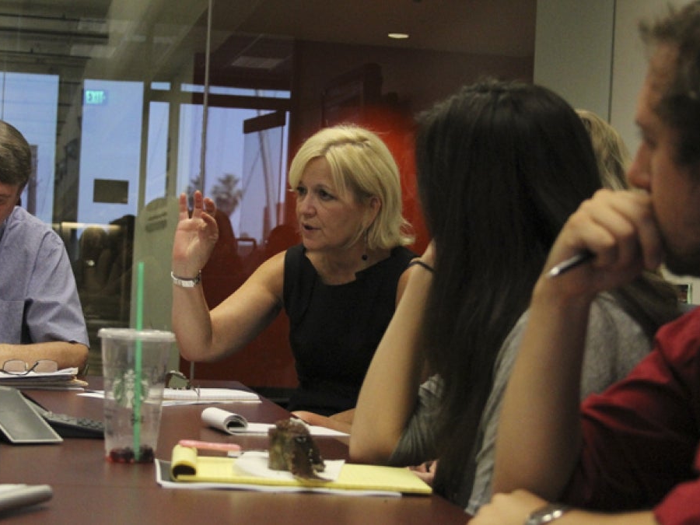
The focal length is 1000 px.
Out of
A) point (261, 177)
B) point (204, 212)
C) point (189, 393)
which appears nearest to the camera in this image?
point (189, 393)

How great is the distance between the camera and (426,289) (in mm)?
1708

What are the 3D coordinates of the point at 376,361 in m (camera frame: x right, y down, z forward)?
(0.05, 0.17, 1.72)

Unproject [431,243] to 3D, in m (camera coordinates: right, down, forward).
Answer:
(0.13, -0.03, 1.64)

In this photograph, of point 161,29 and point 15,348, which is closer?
point 15,348

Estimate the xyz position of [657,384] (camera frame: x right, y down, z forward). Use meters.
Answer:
(0.36, 0.14, 1.19)

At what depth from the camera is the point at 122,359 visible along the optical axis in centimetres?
130

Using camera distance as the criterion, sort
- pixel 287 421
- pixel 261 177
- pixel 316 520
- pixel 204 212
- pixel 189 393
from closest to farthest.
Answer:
pixel 316 520
pixel 287 421
pixel 189 393
pixel 204 212
pixel 261 177

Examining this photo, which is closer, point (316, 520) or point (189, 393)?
point (316, 520)

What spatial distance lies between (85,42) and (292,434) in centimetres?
401

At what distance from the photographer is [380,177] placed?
9.91 feet

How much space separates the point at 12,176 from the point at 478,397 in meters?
1.97

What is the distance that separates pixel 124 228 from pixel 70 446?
355cm

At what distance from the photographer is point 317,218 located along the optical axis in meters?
2.95

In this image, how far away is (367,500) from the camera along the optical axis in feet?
4.04

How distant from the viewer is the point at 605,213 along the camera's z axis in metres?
1.09

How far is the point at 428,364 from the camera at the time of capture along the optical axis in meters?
1.66

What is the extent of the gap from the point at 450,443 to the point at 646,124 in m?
0.61

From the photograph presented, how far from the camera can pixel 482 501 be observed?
1284mm

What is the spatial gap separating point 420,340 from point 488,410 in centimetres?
37

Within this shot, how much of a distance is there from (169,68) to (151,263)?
0.97 m

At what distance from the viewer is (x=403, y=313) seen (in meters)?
1.73

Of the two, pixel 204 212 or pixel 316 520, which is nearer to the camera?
pixel 316 520
